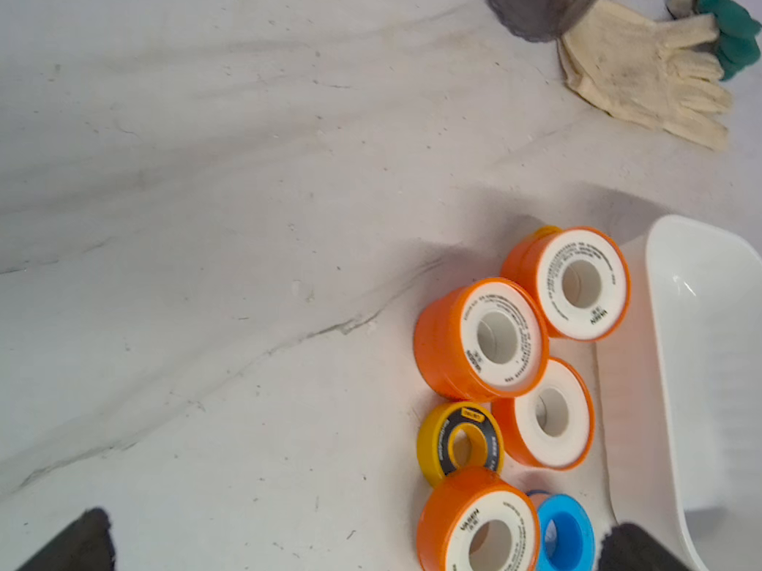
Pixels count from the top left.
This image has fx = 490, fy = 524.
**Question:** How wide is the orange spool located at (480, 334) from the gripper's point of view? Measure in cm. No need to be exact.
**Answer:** roughly 9 cm

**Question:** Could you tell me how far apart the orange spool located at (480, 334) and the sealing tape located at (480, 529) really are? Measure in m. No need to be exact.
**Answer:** About 0.11 m.

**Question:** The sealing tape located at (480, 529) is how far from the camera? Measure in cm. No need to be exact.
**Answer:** It's 30 cm away.

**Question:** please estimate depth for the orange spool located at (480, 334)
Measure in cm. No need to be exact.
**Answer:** Roughly 33 cm from the viewpoint.

